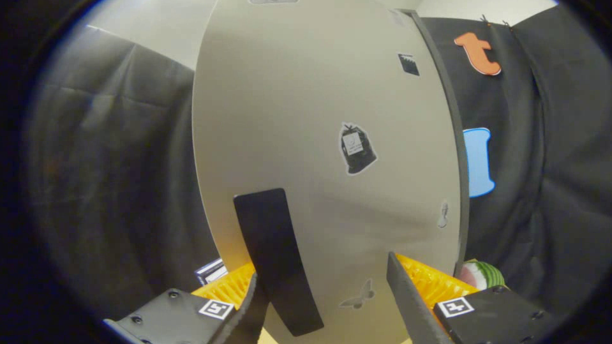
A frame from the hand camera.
<question>From where this photo was taken, how far away is the spot at pixel (x=471, y=43)? [mm]</question>
<answer>478 mm.</answer>
<question>From the viewpoint of this shot, is the spot at pixel (x=184, y=239) under 1000 mm away? (Y/N)</question>
<answer>Y.</answer>
<question>Does the spot at pixel (x=504, y=142) sit beyond the 1000 mm mark from the camera? (Y/N)</question>
<answer>N.</answer>
<question>What's nearer the camera in this picture, the spot at pixel (x=484, y=133) or the spot at pixel (x=195, y=219)?</question>
<answer>The spot at pixel (x=484, y=133).</answer>
<question>From this vantage point, how far off is the spot at pixel (x=168, y=162)? [mm]</question>
<answer>684 mm.</answer>
<question>Straight-line distance, the spot at pixel (x=168, y=162) to the spot at pixel (x=184, y=276)? [mm]</question>
<answer>497 mm.</answer>
<question>depth of the spot at pixel (x=184, y=276)
[mm]</question>
<answer>610 mm.</answer>
